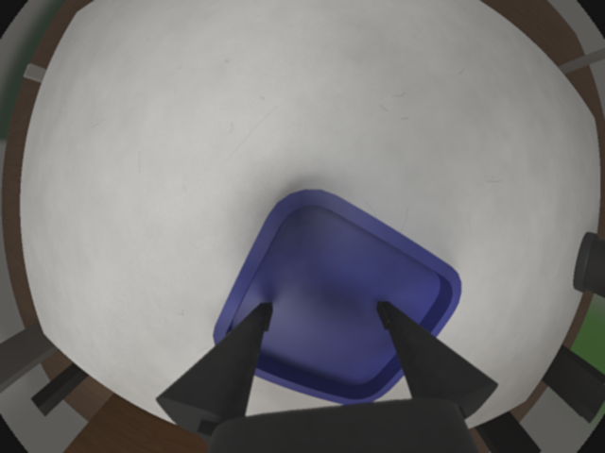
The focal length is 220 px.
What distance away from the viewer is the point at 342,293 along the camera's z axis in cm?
12.8

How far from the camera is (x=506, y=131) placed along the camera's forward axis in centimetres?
11.4

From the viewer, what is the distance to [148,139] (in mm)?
119

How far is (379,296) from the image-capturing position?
12.8 cm

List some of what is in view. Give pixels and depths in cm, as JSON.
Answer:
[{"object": "tray", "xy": [336, 296], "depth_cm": 12.9}]

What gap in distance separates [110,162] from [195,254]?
10.6 centimetres

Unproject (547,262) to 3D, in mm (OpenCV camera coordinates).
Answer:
(262, 39, 128)

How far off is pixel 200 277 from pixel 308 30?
0.598 ft

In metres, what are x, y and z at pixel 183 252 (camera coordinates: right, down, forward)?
(-0.077, 0.017, 0.129)

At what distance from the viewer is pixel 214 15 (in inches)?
4.14

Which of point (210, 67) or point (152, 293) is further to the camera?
point (152, 293)

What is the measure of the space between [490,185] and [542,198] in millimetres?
90

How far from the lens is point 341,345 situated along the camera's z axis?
0.438 ft

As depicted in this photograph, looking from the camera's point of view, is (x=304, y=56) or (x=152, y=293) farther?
(x=152, y=293)

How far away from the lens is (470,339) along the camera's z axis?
5.42 inches

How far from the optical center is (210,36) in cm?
10.9

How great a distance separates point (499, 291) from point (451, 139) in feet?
0.444
